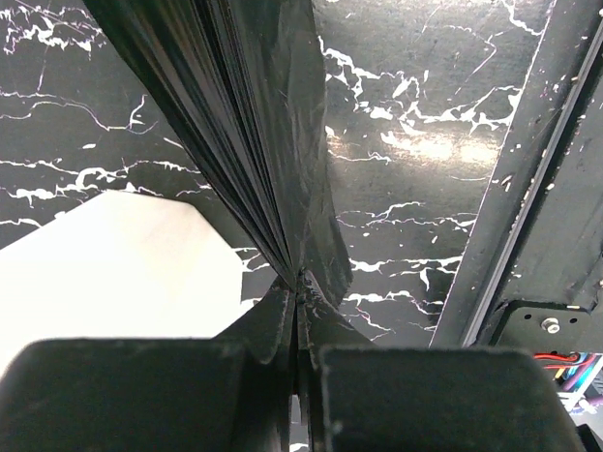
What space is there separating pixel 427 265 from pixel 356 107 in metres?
0.14

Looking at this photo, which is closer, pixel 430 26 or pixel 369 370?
pixel 369 370

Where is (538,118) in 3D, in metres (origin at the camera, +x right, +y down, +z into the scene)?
(0.159, -0.072, 0.252)

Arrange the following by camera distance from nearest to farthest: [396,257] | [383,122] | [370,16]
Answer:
1. [370,16]
2. [383,122]
3. [396,257]

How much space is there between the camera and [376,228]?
29.5 centimetres

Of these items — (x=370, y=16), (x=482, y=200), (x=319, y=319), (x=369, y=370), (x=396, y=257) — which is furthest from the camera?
(x=396, y=257)

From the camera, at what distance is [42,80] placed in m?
0.25

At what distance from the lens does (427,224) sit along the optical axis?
0.29 metres

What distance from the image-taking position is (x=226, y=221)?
0.30 metres

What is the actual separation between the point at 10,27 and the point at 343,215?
24.9 centimetres

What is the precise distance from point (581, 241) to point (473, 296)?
92 mm

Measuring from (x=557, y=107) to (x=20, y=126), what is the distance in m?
0.37

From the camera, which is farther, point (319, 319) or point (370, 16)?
point (370, 16)

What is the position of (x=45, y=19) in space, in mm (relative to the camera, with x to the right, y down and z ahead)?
(-158, -127, 231)

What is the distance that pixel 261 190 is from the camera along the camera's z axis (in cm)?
13.5

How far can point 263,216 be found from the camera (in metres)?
0.14

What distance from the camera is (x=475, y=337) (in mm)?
349

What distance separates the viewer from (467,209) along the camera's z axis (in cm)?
28.5

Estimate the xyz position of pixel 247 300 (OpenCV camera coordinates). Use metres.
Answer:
(-0.048, 0.066, 0.334)

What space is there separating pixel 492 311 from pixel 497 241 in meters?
0.07

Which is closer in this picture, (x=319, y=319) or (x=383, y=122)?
(x=319, y=319)

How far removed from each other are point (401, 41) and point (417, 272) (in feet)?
0.58

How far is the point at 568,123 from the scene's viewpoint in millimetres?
254
